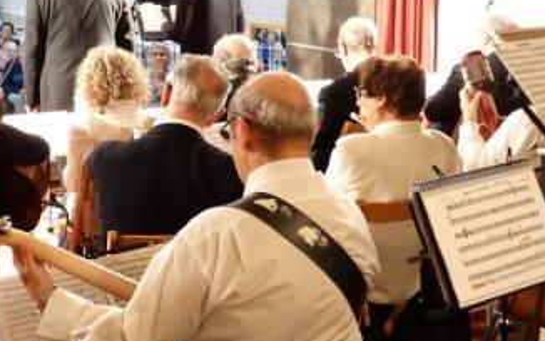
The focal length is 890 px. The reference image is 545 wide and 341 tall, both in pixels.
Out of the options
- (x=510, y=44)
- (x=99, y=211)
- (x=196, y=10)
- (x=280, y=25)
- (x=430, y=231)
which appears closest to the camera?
(x=430, y=231)

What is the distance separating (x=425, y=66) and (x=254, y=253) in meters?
3.77

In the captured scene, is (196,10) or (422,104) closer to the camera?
(422,104)

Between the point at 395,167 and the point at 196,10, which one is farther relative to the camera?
the point at 196,10

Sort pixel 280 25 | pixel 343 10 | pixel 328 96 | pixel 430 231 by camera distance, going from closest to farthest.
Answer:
pixel 430 231 → pixel 328 96 → pixel 343 10 → pixel 280 25

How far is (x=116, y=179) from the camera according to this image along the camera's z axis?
2.57 meters

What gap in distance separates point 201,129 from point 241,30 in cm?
247

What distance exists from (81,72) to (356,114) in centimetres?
120

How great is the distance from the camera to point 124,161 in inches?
101

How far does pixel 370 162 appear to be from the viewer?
2795mm

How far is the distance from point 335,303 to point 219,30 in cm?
333

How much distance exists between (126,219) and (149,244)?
0.15m

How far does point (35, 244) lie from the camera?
1.83m

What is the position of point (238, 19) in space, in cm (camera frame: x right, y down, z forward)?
(-20, -84, 505)

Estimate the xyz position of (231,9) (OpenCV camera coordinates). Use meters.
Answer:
(-0.23, -0.89, 4.99)

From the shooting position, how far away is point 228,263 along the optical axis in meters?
1.70

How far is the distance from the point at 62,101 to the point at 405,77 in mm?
2350

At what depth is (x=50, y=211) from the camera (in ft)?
17.5

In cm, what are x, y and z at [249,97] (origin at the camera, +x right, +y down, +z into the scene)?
(-5, -15, 188)

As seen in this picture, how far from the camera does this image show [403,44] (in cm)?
540

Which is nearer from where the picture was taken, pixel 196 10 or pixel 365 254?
pixel 365 254

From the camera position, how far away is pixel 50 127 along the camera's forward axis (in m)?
3.88

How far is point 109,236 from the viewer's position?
7.59 ft
